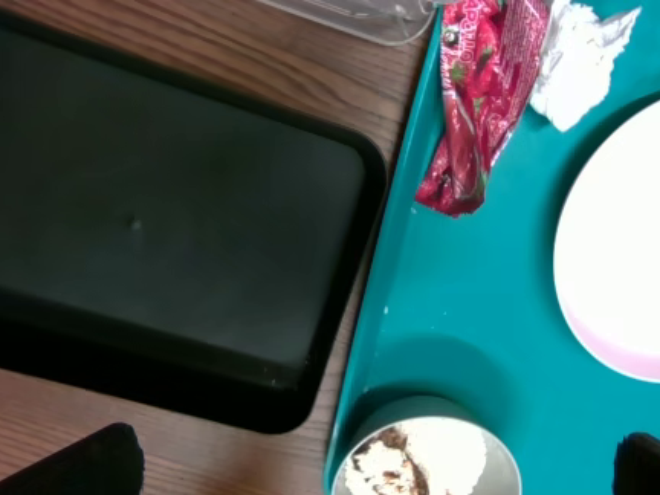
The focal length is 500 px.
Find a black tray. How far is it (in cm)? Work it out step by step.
Location: (136, 213)
Opposite edges: (68, 382), (147, 63)
Size in the image = √((147 − 68)² + (382 − 63)²) = 329 px
Physical size ≈ 19.4 cm
Distance = focal length × physical size / size in the image = 500 × 19.4 / 329 = 29.5 cm
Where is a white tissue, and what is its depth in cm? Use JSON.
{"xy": [584, 45], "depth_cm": 24.8}
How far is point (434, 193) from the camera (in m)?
0.30
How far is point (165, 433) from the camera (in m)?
0.34
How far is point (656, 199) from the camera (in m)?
0.31
